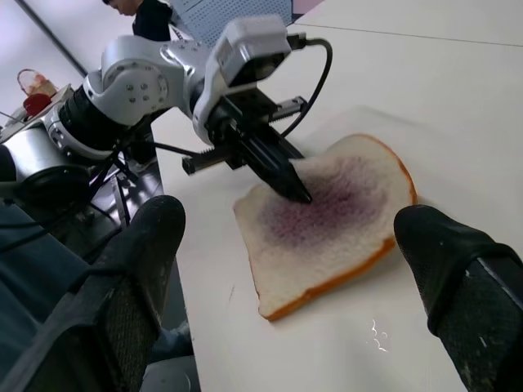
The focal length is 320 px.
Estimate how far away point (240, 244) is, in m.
0.303
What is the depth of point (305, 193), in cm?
24.7
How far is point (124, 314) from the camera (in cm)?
6.4
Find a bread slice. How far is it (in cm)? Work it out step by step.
Location: (306, 249)
Edges: (250, 260), (408, 174)
Apparent size = sqrt((408 - 250)**2 + (260 - 174)**2) = 180 px
Physical size ~ 14.2 cm
Depth = focal length * physical size / apparent size = 320 * 14.2 / 180 = 25.2 cm
